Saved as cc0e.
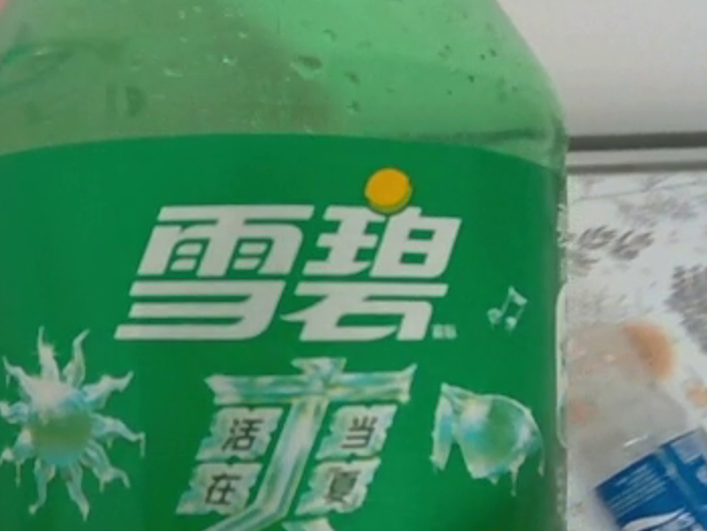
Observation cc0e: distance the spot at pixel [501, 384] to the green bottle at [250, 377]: 0.02 m
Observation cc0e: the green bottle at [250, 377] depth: 0.06 m
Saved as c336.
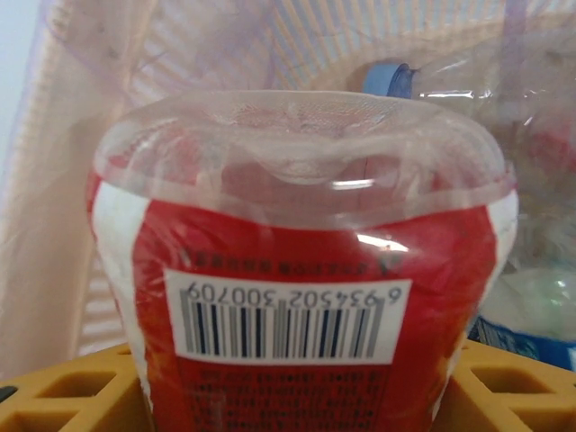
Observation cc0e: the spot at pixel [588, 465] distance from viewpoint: 0.48 m
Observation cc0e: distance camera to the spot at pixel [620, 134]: 0.61 m
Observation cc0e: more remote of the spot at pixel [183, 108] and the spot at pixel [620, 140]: The spot at pixel [620, 140]
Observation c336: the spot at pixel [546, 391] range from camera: 0.06 m
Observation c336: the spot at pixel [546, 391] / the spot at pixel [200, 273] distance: 0.06 m
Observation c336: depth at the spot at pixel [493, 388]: 0.07 m
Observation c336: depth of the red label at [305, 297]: 0.05 m
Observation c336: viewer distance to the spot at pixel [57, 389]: 0.07 m
